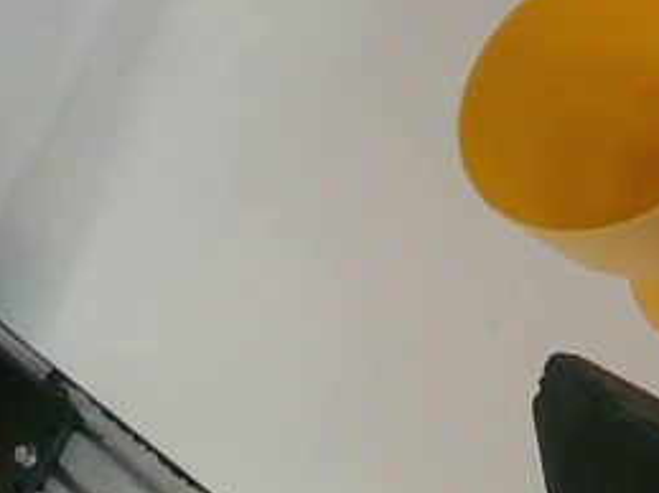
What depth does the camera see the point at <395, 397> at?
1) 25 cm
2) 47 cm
2)
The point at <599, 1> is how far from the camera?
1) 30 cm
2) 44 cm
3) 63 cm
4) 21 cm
1)
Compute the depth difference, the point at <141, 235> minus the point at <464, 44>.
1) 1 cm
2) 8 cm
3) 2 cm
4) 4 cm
2)
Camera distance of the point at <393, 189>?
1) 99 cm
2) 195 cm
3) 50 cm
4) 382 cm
3)
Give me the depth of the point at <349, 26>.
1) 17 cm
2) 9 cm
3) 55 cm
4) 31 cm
3)
